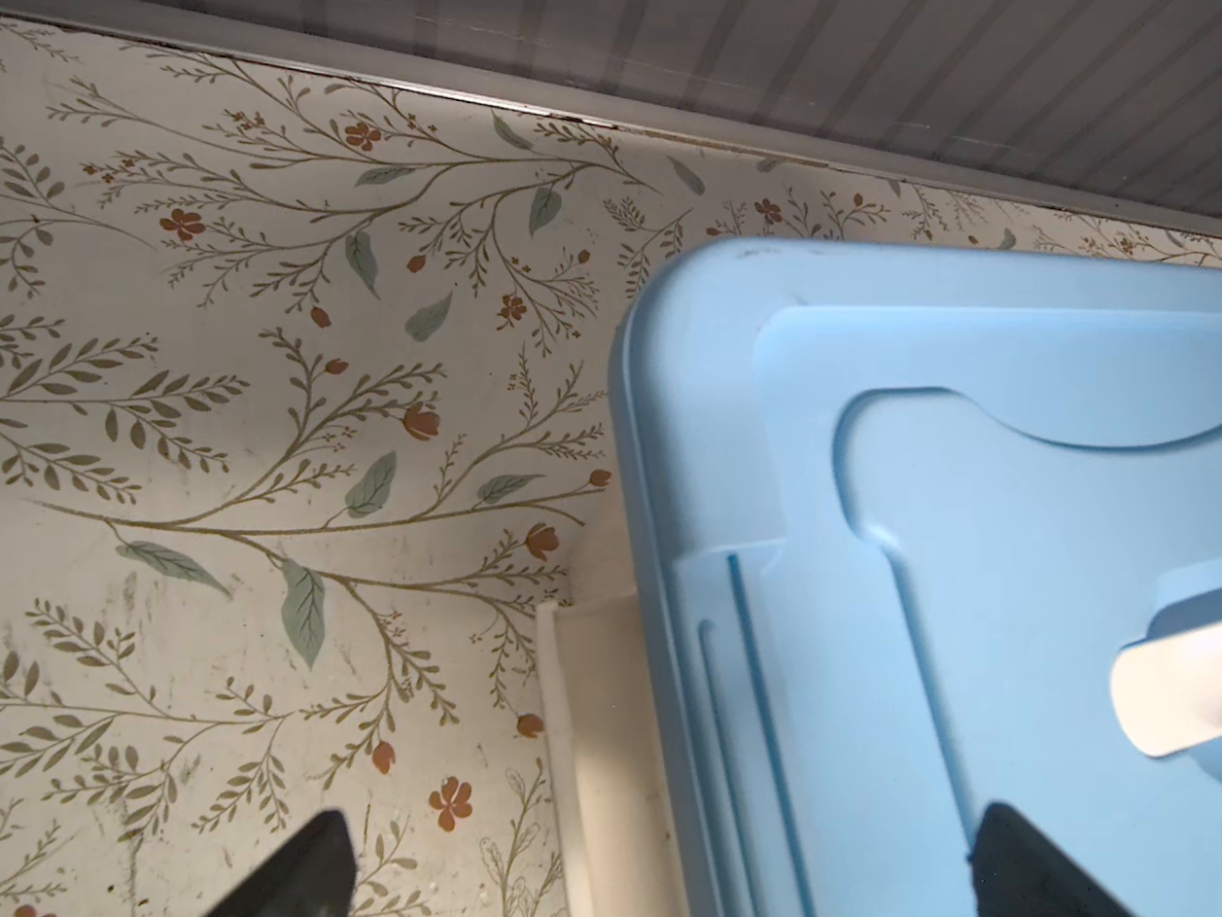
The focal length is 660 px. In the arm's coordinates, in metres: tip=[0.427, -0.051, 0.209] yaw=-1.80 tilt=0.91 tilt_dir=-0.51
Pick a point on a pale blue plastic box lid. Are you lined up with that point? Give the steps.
Pale blue plastic box lid: at (955, 456)
Where the gripper would land, going straight down: (489, 797)
Error right in the picture: about 0.086 m
Error up in the picture: about 0.077 m
Picture right, in the arm's axes = (cos(yaw), sin(yaw)) = (cos(-1.80), sin(-1.80)) = (-0.227, -0.974)
Picture up, in the arm's axes = (-sin(yaw), cos(yaw)) = (0.974, -0.227)
Move = error right * picture right + error up * picture up = 0.086 * (-0.227, -0.974) + 0.077 * (0.974, -0.227) = (0.055, -0.101) m
Goal = tip + move = (0.427, -0.051) + (0.055, -0.101) = (0.482, -0.152) m
Length of the move = sqrt(0.055^2 + (-0.101)^2) = 0.115 m
Lined up (within 0.02 m)? 0.115 >= 0.02, so no
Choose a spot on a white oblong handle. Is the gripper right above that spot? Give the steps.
White oblong handle: at (1201, 683)
Where the gripper would land, going straight down: (489, 797)
Error right in the picture: about 0.158 m
Error up in the picture: about 0.029 m
Picture right, in the arm's axes = (cos(yaw), sin(yaw)) = (cos(-1.80), sin(-1.80)) = (-0.227, -0.974)
Picture up, in the arm's axes = (-sin(yaw), cos(yaw)) = (0.974, -0.227)
Move = error right * picture right + error up * picture up = 0.158 * (-0.227, -0.974) + 0.029 * (0.974, -0.227) = (-0.008, -0.160) m
Goal = tip + move = (0.427, -0.051) + (-0.008, -0.160) = (0.419, -0.211) m
Length of the move = sqrt((-0.008)^2 + (-0.160)^2) = 0.160 m
Lined up (within 0.02 m)? 0.160 >= 0.02, so no
